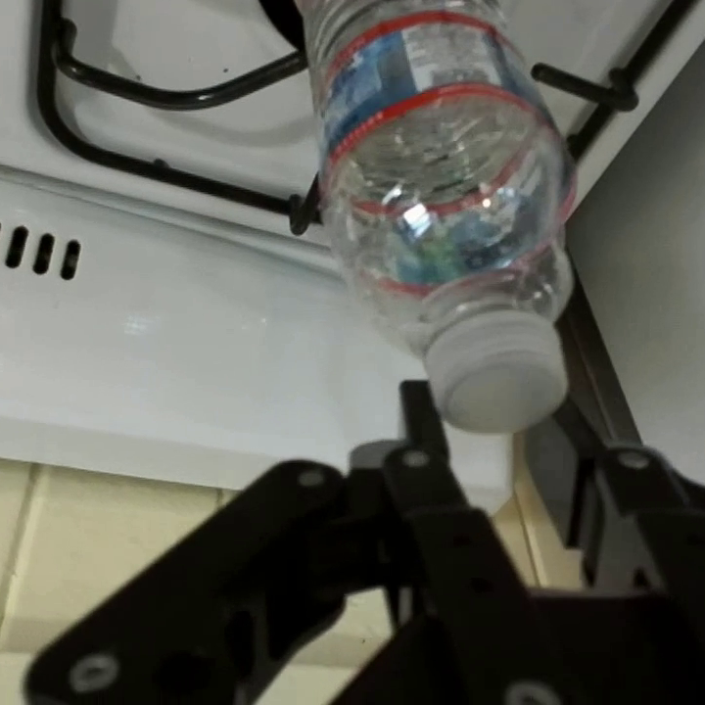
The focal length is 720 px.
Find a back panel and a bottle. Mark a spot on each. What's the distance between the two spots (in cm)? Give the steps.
Back panel: pixel (108, 323), depth ≈ 30.6 cm
Bottle: pixel (446, 146), depth ≈ 16.2 cm
Offset across the image ≈ 12.9 cm
Depth offset = 30.6 − 16.2 = 14.4 cm
Distance = √(offset across the image² + depth offset²) = √(12.9² + 14.4²) = 19.3 cm
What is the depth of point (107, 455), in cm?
30.5
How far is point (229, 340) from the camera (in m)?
0.327
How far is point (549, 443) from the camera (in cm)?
14.8
